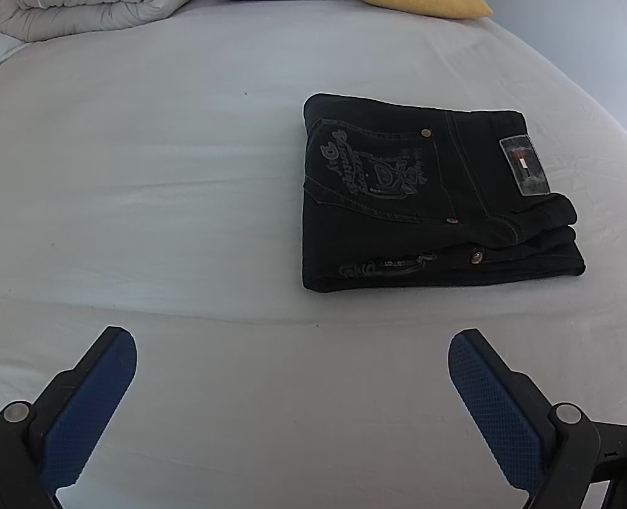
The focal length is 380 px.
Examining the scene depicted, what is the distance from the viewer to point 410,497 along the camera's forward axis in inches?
7.62

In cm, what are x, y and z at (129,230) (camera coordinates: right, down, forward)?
(-17.1, -2.0, 32.8)

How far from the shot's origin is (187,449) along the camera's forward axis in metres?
0.208

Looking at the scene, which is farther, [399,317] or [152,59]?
[152,59]

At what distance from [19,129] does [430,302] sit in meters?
0.636

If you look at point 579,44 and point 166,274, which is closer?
point 166,274

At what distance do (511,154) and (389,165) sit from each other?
147mm

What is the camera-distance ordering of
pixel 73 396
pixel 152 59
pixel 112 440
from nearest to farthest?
pixel 73 396
pixel 112 440
pixel 152 59

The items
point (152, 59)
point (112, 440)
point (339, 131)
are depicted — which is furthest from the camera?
point (152, 59)

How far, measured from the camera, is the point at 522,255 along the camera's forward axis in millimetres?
297

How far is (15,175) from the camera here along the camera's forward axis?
1.250 ft

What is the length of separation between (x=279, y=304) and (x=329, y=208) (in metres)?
0.086

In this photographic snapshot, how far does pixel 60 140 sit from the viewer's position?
1.428 feet

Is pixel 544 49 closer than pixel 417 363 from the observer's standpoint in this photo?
No

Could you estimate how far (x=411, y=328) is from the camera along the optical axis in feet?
0.898

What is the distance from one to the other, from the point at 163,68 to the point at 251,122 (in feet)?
0.930

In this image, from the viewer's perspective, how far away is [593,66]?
1.317 m

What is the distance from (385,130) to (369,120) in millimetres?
23

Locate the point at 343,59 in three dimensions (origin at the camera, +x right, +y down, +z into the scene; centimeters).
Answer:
(5.6, -34.5, 62.0)

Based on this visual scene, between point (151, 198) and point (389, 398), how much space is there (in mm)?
287

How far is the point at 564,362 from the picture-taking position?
248 mm

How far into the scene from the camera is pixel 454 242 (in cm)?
29.1

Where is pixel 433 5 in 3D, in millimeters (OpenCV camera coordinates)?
(337, -669, 845)
